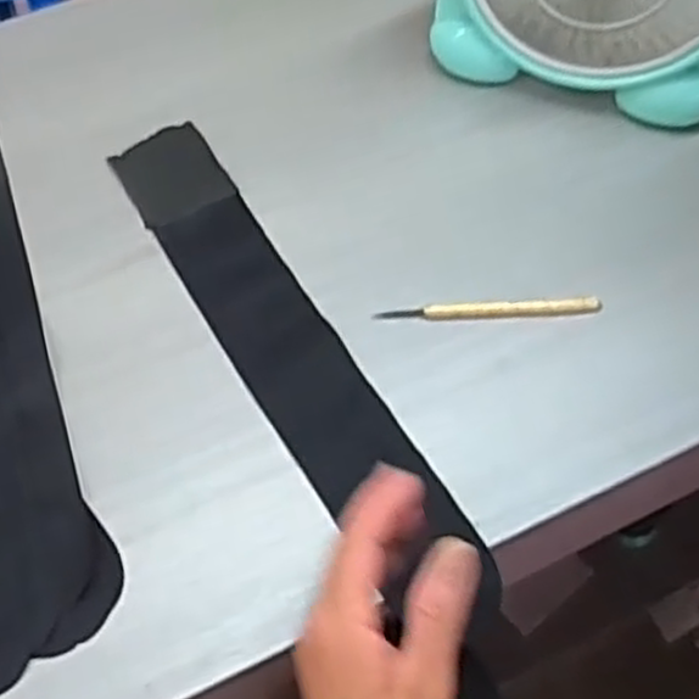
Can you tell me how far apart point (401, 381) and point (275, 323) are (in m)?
0.092

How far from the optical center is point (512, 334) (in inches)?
24.11

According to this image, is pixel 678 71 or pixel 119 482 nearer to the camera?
pixel 119 482

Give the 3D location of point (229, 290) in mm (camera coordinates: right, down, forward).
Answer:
(-83, -41, 617)

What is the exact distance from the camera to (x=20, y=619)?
1.625 ft

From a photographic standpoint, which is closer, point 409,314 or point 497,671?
point 409,314

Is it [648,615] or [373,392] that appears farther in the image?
[648,615]

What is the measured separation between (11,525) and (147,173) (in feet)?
0.949

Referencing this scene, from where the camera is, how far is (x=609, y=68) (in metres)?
0.692

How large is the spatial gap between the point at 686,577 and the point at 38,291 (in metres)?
0.823

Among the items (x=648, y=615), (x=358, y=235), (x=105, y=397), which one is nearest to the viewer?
(x=105, y=397)

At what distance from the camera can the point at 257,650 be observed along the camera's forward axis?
0.509 metres

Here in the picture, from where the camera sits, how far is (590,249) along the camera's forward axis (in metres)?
0.644

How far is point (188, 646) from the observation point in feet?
1.663

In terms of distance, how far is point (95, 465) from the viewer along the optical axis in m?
0.548

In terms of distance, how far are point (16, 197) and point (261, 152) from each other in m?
0.189

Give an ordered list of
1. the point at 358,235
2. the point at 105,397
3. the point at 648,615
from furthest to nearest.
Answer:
the point at 648,615 → the point at 358,235 → the point at 105,397

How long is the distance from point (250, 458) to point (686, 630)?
766mm

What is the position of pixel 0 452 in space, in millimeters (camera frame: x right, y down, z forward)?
(-214, 63, 540)

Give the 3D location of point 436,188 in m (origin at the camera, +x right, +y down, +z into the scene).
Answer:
(0.059, -0.115, 0.650)

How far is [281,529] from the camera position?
53.8 centimetres

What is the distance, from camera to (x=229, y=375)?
586 millimetres

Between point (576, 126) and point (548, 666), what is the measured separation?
699mm
